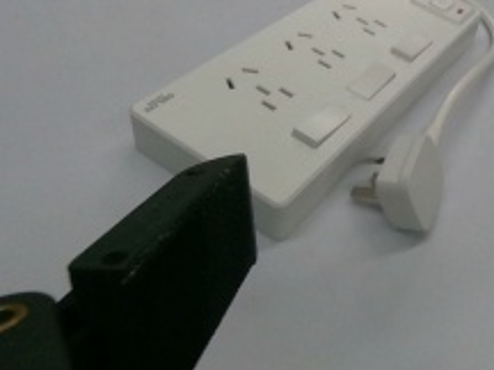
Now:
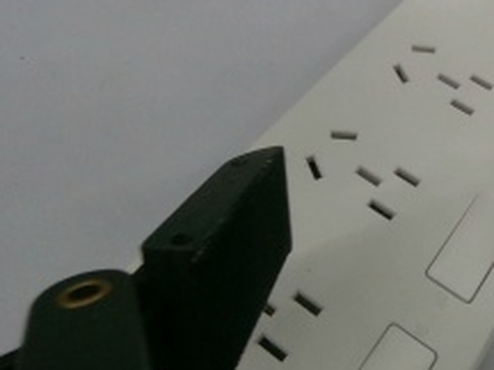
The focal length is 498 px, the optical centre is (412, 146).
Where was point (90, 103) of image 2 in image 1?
[144, 23]
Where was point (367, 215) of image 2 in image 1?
[316, 66]
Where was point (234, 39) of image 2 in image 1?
[233, 4]
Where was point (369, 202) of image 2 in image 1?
[317, 61]
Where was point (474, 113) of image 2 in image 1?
[375, 34]
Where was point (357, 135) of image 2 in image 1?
[312, 35]
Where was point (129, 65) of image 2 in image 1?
[167, 8]
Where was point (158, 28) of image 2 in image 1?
out of view
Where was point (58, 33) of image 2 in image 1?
out of view
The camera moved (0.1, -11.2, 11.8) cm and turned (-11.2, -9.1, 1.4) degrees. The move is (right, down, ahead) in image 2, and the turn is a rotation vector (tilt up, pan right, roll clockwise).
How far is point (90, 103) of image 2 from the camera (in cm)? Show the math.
In image 1: (144, 23)
Lens distortion: small
With the camera's turn undone = (144, 23) rotated by (11.2, 9.1, -1.4) degrees = (221, -68)
Shift in y = -68 − 103 = -171 px
Pixels from centre = -68 − 146 = -214 px
Depth = (focal length × move down − pixels from centre × move ahead) / shift = (498 × (-11.2) − (-214) × 11.8) / (-171) = (-5577.6 − (-2525.2)) / (-171) = -3052.4 / (-171) = 17.9 cm
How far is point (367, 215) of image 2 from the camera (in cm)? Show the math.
In image 1: (316, 66)
Lens distortion: small
With the camera's turn undone = (316, 66) rotated by (11.2, 9.1, -1.4) degrees = (390, -35)
Shift in y = -35 − 215 = -250 px
Pixels from centre = -35 − 146 = -181 px
Depth = (focal length × move down − pixels from centre × move ahead) / shift = (498 × (-11.2) − (-181) × 11.8) / (-250) = (-5577.6 − (-2135.8)) / (-250) = -3441.8 / (-250) = 13.8 cm
